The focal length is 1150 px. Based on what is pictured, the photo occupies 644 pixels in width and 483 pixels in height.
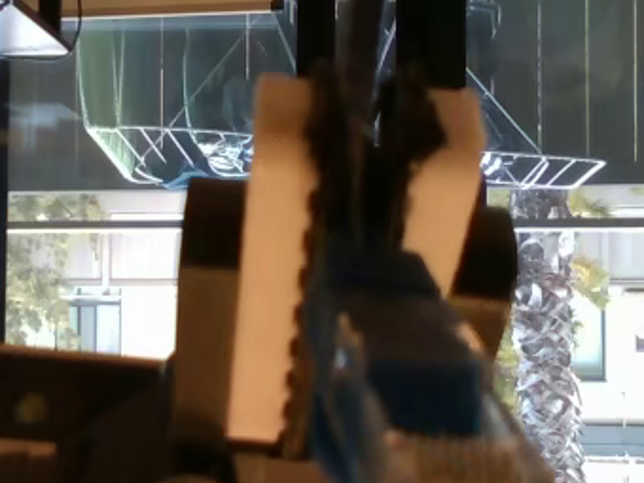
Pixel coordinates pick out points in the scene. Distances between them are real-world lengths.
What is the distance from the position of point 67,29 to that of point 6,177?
22.60 inches

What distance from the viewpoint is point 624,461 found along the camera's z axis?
286.1 cm

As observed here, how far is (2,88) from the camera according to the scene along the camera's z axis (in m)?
2.610

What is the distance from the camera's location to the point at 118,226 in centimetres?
270.8

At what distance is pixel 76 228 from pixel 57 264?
0.129 metres

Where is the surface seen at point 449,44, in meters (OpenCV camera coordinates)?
(0.242, -0.376, 2.247)

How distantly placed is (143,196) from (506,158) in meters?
0.858

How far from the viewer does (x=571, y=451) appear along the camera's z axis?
9.458 ft

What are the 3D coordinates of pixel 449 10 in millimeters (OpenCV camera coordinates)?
(241, -438, 2239)

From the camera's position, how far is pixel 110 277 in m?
2.783

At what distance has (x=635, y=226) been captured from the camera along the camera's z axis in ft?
8.943

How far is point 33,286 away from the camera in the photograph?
9.091ft

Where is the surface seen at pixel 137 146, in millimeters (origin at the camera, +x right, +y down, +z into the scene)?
(-417, -215, 2589)

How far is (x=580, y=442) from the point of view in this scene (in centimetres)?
287.9

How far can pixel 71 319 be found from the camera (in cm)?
279.3
